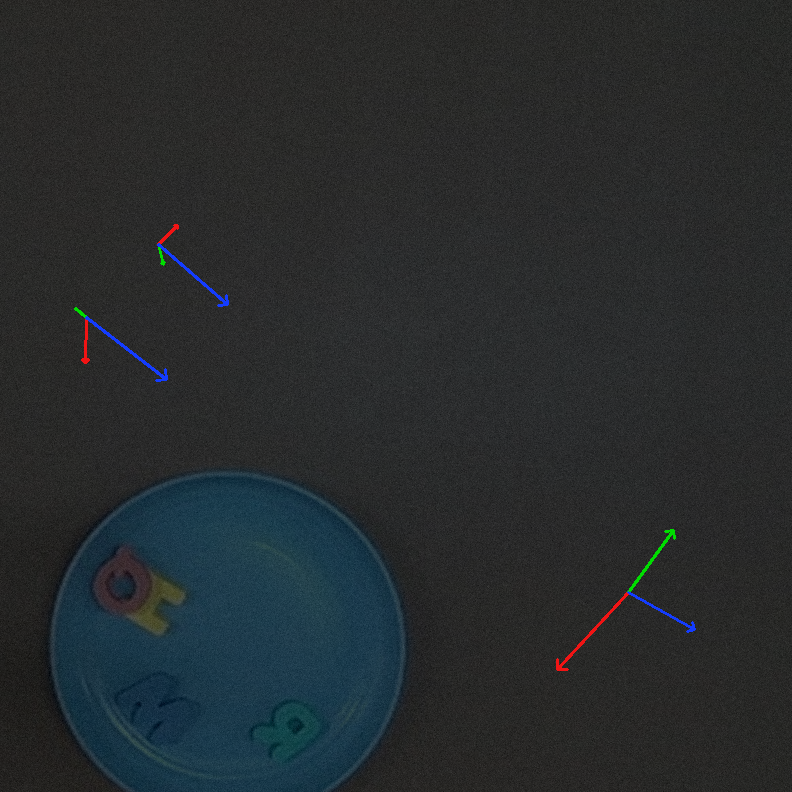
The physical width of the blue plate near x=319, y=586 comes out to 199 mm.
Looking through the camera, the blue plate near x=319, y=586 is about 604 mm away.
